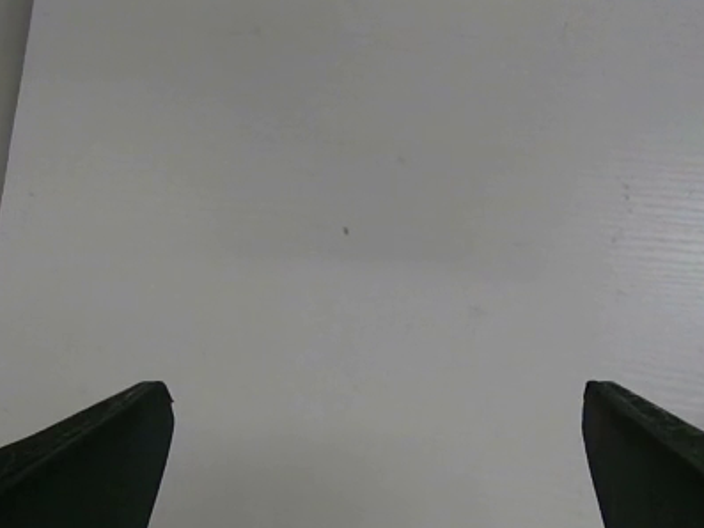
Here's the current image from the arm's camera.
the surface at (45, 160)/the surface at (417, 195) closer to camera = the surface at (417, 195)
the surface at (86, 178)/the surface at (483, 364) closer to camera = the surface at (483, 364)
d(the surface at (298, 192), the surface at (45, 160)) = 13.5cm
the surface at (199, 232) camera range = 34.0cm
